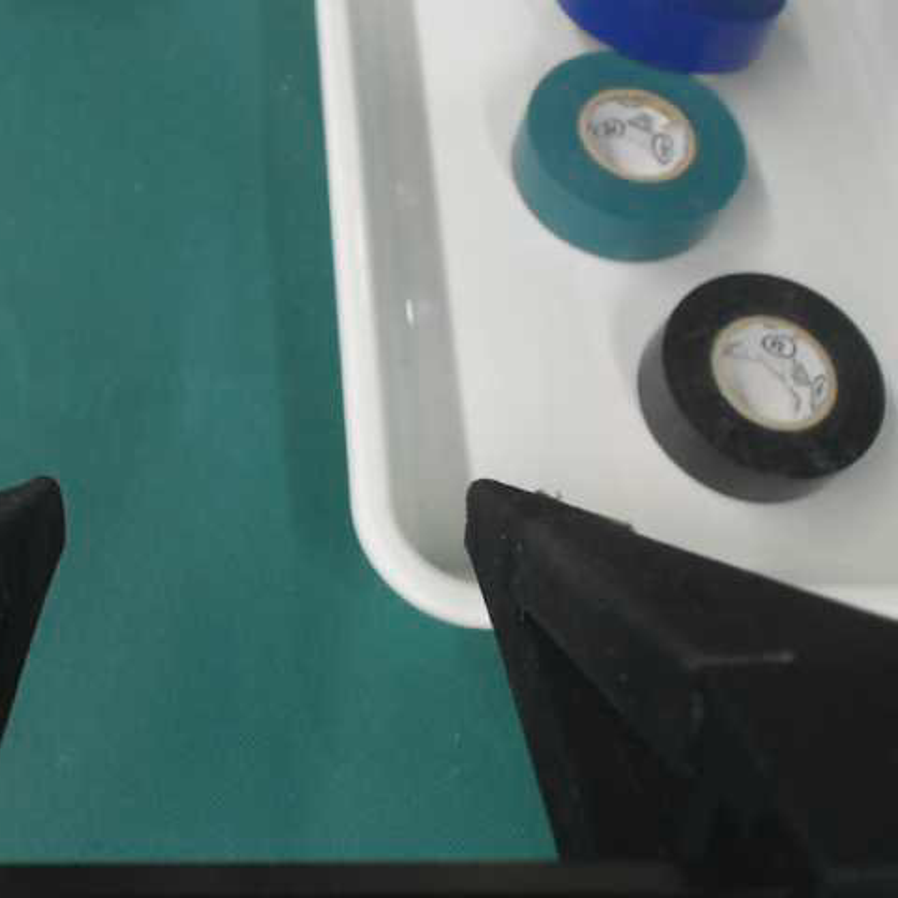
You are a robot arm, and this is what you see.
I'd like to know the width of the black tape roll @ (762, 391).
6.3 centimeters
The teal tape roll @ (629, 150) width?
6.7 centimeters
